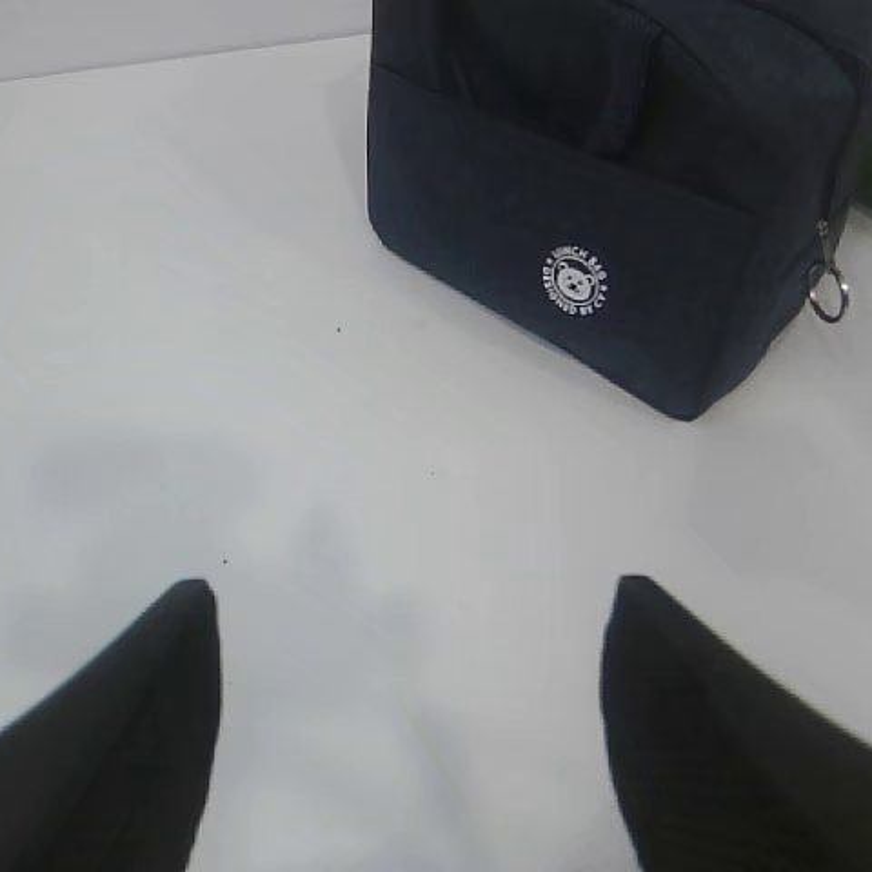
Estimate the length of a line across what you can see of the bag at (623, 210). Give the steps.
Real size: about 23.5 cm
Edge pixels: (367, 210), (847, 210)
Size in pixels = 847 - 367 = 480 px
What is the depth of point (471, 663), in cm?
35.7
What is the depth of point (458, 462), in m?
0.42
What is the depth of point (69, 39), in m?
0.59
